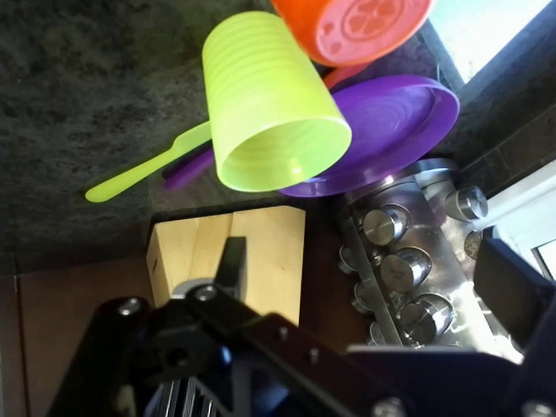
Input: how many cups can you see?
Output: Two cups
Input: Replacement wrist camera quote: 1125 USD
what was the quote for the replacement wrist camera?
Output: 1125 USD
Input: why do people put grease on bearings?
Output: Grease cuts friction and wear between the moving parts.
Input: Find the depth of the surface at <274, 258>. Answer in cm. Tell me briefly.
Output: Maybe 48.1 cm.
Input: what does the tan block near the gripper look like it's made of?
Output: It looks like it's made of wood.
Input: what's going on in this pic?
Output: A gripper is over a dark counter with a lime green cup, an orange-red cup, a purple plate, some colourful utensils, a light wooden block and a metal rack of jars.
